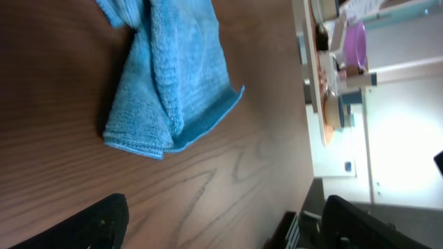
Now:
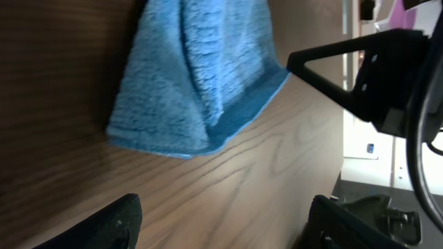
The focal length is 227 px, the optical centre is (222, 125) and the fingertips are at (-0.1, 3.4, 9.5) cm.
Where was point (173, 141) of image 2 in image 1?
[146, 140]
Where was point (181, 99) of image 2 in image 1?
[152, 114]
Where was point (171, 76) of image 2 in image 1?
[144, 99]
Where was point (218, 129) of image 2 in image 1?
[181, 137]
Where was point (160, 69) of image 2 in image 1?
[137, 95]
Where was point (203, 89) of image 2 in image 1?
[168, 108]
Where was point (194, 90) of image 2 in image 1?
[163, 109]
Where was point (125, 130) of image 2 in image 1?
[116, 132]
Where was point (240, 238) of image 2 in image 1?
[208, 230]
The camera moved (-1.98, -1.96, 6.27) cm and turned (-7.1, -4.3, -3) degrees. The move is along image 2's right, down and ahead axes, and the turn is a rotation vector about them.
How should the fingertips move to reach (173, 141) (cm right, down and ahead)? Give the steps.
In image 1: (146, 140)
Lens distortion: small
Without the rotation = (146, 140) rotated by (7.1, 4.3, 3) degrees = (165, 108)
Parallax in y = 108 - 141 = -33 px
Pixels from centre = 108 - 125 = -17 px
Depth = (focal length · move down - pixels from centre · move ahead) / parallax = (227 · (-1.96) - (-17) · 6.27) / (-33) = (-444.92 - (-106.59)) / (-33) = -338.33 / (-33) = 10.3 cm
Right of the camera = (x - centre x) · depth / focal length = (173 - 222) · 10.3 / 227 = -2.2 cm
Down from the camera = (y - centre y) · depth / focal length = (141 - 125) · 10.3 / 227 = 0.7 cm
From the fingertips = (right, down, depth) - fingertips = (-2.2, 0.7, 10.3) - (-0.1, 3.4, 9.5) = (-2.1, -2.7, 0.8) cm
Between the fingers? no
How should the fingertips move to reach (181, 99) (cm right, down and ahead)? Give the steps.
In image 1: (152, 114)
Lens distortion: small
Without the rotation = (152, 114) rotated by (7.1, 4.3, 3) degrees = (171, 83)
Parallax in y = 83 - 99 = -16 px
Pixels from centre = 83 - 125 = -42 px
Depth = (focal length · move down - pixels from centre · move ahead) / parallax = (227 · (-1.96) - (-42) · 6.27) / (-16) = (-444.92 - (-263.34)) / (-16) = -181.58 / (-16) = 11.3 cm
Right of the camera = (x - centre x) · depth / focal length = (181 - 222) · 11.3 / 227 = -2.0 cm
Down from the camera = (y - centre y) · depth / focal length = (99 - 125) · 11.3 / 227 = -1.3 cm
From the fingertips = (right, down, depth) - fingertips = (-2.0, -1.3, 11.3) - (-0.1, 3.4, 9.5) = (-1.9, -4.7, 1.8) cm
Between the fingers? no
